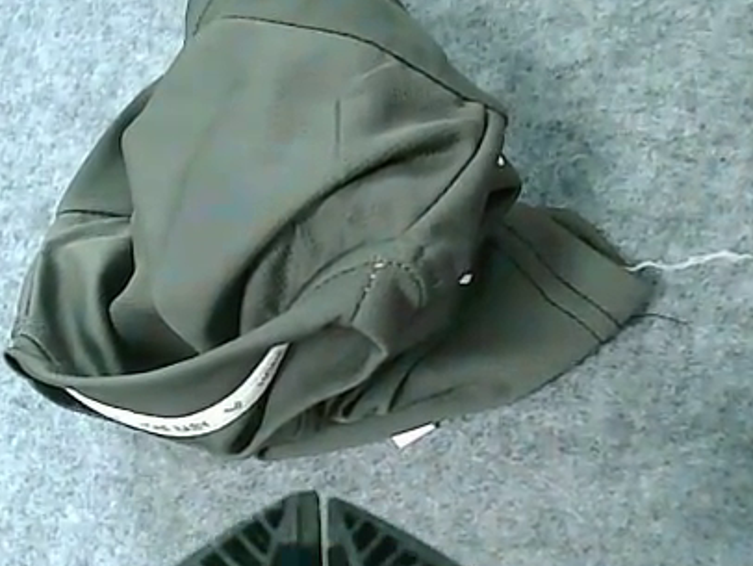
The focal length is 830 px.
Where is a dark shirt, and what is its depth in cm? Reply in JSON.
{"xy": [297, 206], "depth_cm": 19.4}
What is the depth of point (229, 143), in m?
0.207
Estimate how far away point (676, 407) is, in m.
0.226
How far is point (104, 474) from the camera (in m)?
0.295
